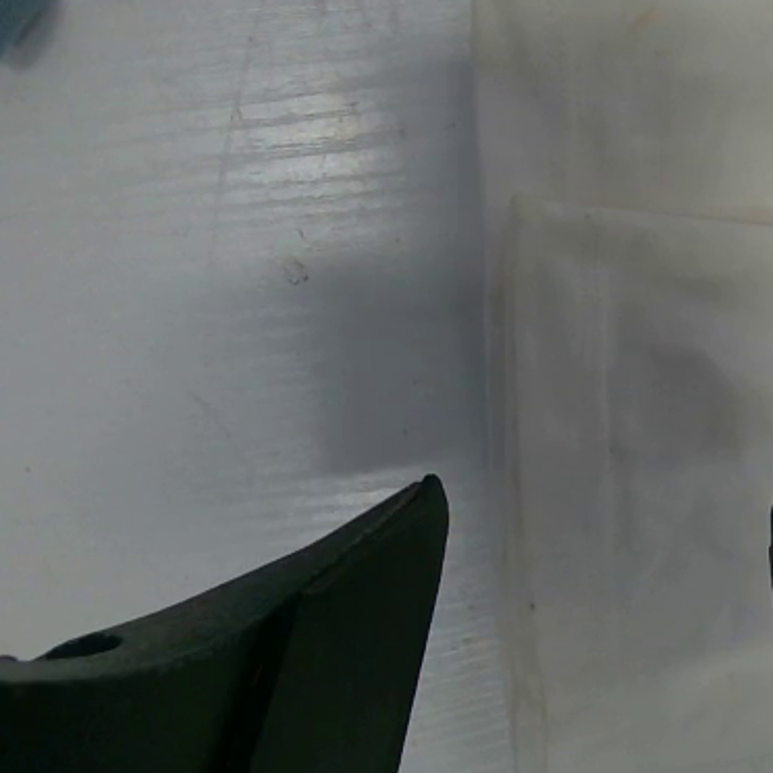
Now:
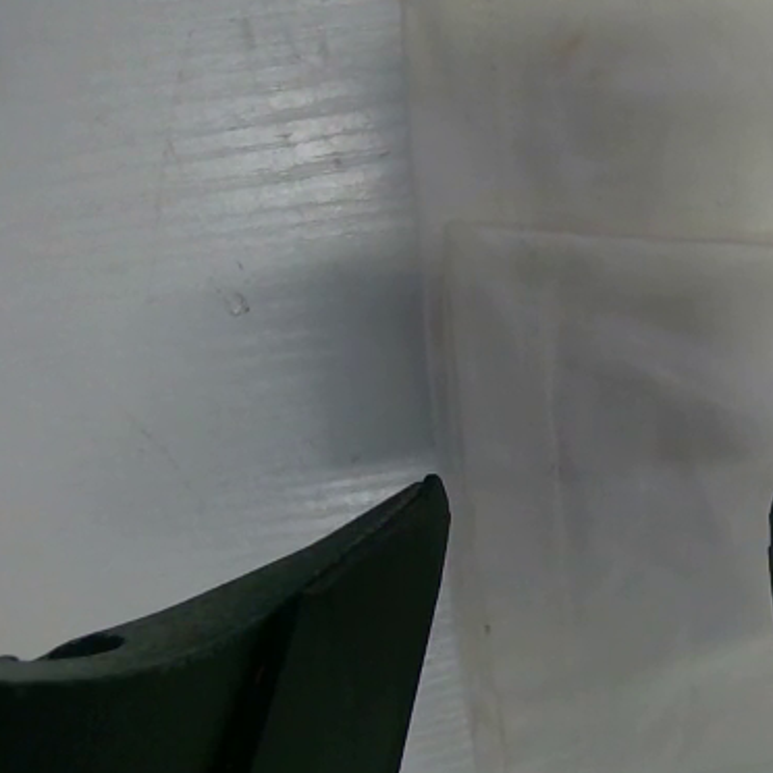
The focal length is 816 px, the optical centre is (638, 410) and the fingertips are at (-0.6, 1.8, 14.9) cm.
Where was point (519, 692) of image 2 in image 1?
[562, 671]
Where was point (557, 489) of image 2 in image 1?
[608, 468]
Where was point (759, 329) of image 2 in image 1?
out of view
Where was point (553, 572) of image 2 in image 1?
[601, 552]
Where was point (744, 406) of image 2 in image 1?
out of view
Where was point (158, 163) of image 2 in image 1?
[225, 127]
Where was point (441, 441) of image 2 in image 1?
[493, 417]
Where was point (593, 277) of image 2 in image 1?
[653, 255]
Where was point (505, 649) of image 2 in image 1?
[550, 628]
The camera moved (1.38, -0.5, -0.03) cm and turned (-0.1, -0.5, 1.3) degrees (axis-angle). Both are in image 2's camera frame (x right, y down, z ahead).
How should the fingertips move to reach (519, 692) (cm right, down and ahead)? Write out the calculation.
Same point in image 1: (562, 671)
Lens distortion: small
With the camera's turn undone = (562, 671) rotated by (0.1, 0.5, -1.3) degrees = (575, 671)
Shift in x = 575 − 519 = 56 px
Pixels from centre = 575 − 638 = -63 px
Depth = (focal length × move right − pixels from centre × move ahead) ÷ shift = (816 × 1.38 − (-63) × (-0.03)) ÷ 56 = (1126.08 − 1.89) ÷ 56 = 1124.19 ÷ 56 = 20.1 cm
Right of the camera = (x − centre x) × depth ÷ focal length = (519 − 638) × 20.1 ÷ 816 = -2.9 cm
Down from the camera = (y − centre y) × depth ÷ focal length = (692 − 410) × 20.1 ÷ 816 = 6.9 cm
From the fingertips = (right, down, depth) − fingertips = (-2.9, 6.9, 20.1) − (-0.6, 1.8, 14.9) = (-2.3, 5.1, 5.2) cm
If I closed now, would that point be between the fingertips? no
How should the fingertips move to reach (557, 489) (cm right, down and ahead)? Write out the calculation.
Same point in image 1: (608, 468)
Lens distortion: small
With the camera's turn undone = (608, 468) rotated by (0.1, 0.5, -1.3) degrees = (616, 467)
Shift in x = 616 − 557 = 59 px
Pixels from centre = 616 − 638 = -22 px
Depth = (focal length × move right − pixels from centre × move ahead) ÷ shift = (816 × 1.38 − (-22) × (-0.03)) ÷ 59 = (1126.08 − 0.66) ÷ 59 = 1125.42 ÷ 59 = 19.1 cm
Right of the camera = (x − centre x) × depth ÷ focal length = (557 − 638) × 19.1 ÷ 816 = -1.9 cm
Down from the camera = (y − centre y) × depth ÷ focal length = (489 − 410) × 19.1 ÷ 816 = 1.8 cm
From the fingertips = (right, down, depth) − fingertips = (-1.9, 1.8, 19.1) − (-0.6, 1.8, 14.9) = (-1.3, 0.0, 4.2) cm
If I closed now, would that point be between the fingertips? no
